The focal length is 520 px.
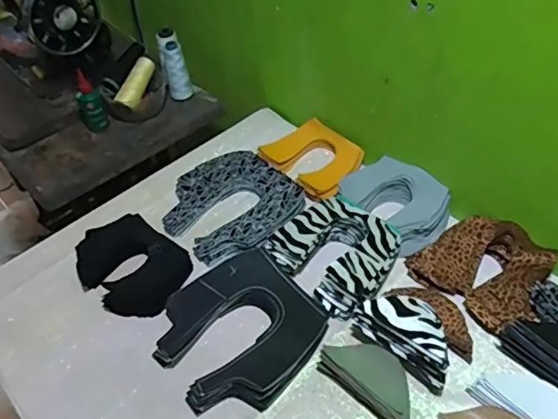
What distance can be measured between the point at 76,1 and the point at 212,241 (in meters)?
0.53

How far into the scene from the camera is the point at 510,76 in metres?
0.60

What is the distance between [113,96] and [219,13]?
0.875ft

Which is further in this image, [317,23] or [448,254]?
[317,23]

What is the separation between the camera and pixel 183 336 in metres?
0.66

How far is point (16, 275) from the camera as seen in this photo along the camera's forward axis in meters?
0.74

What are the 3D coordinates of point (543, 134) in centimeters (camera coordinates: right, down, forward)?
(31.2, -8.8, 61.7)

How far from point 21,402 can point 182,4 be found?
0.80m

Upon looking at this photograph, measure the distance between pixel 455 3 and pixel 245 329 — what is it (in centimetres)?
46.0

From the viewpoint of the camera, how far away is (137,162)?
38.00 inches

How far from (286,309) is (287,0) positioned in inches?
18.72

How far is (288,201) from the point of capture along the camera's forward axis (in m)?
0.78

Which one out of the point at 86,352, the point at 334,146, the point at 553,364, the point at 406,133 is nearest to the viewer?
the point at 553,364

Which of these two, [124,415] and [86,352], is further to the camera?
[86,352]

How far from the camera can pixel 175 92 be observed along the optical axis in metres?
1.01

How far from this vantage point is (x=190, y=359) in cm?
64.7

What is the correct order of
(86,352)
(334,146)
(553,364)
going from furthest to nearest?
(334,146) > (86,352) > (553,364)

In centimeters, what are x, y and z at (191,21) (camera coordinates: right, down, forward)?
(-18.5, -39.6, 110.2)

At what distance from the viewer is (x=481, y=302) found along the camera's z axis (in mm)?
649

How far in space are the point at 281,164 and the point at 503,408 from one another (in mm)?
481

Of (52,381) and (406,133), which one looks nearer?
(52,381)

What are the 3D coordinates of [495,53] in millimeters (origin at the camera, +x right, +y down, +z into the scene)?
(246, -178, 595)

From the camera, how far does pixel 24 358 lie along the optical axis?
2.158ft
